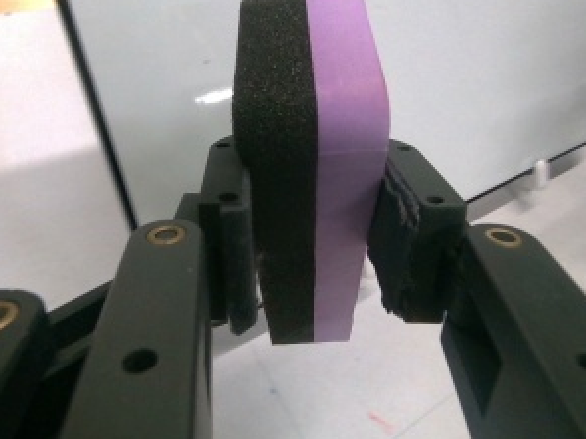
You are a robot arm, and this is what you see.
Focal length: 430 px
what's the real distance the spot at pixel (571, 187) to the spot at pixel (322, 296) Estimated: 0.326 meters.
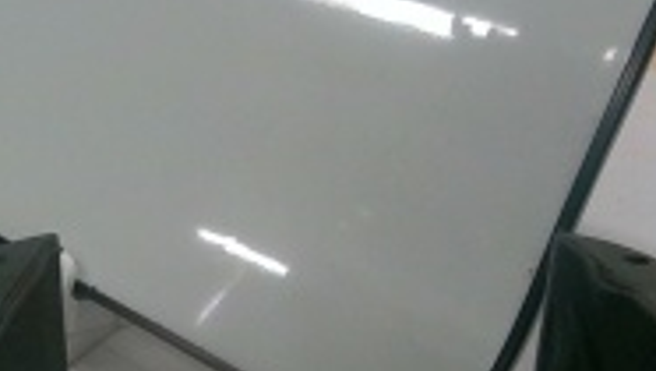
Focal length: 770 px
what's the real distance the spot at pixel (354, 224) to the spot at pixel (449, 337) Estimated: 0.033 meters.
